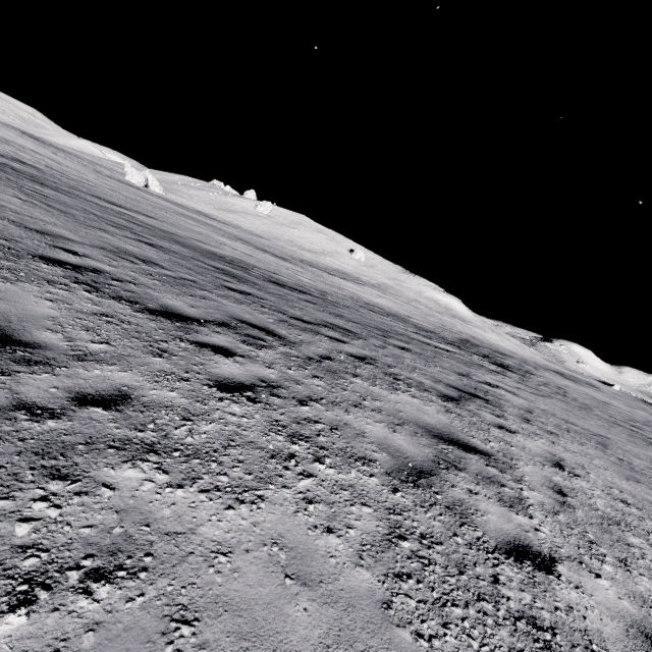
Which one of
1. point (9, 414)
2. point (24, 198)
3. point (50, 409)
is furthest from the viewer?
point (24, 198)

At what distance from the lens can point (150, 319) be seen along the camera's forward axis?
463cm

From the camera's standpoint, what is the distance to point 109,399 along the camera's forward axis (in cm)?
266

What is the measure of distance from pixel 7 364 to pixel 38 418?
76 centimetres

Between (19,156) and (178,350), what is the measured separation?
29.0 meters

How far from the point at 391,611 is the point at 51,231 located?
8.97 meters

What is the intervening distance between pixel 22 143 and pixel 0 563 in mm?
47642

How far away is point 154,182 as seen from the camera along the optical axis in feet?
170

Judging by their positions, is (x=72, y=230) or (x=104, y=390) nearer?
(x=104, y=390)

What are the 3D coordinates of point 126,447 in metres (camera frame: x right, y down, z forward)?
(-1.38, 0.84, 2.26)

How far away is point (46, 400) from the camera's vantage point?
7.77ft

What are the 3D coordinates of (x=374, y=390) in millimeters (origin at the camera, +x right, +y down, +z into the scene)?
(835, 1116, 5625)

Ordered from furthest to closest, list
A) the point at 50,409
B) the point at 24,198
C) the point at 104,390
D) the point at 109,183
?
the point at 109,183 → the point at 24,198 → the point at 104,390 → the point at 50,409

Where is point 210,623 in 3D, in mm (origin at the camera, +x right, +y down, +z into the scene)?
(-526, 1355, 1482)

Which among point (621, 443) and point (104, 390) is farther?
point (621, 443)

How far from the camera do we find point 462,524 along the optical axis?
9.80 ft

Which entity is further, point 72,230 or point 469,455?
point 72,230

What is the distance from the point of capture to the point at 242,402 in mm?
3471

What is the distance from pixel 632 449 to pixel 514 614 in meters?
11.9

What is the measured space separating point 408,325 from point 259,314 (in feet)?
48.2

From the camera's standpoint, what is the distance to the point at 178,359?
151 inches

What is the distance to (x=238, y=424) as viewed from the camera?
3070 millimetres

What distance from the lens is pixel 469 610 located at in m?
2.12
